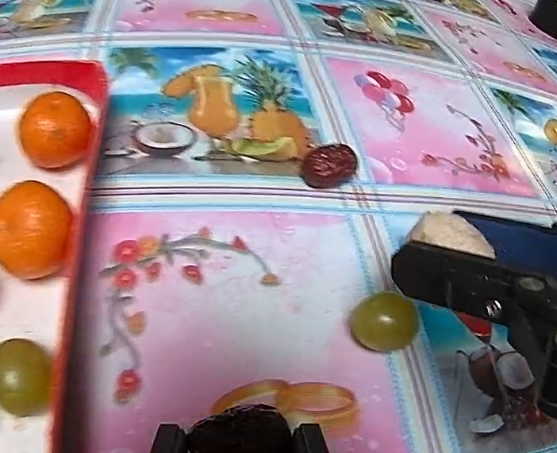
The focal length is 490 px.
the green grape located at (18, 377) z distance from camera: 5.1in
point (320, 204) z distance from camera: 9.3in
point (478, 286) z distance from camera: 5.1in
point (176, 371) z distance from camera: 6.6in
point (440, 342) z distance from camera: 7.8in
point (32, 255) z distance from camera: 6.2in
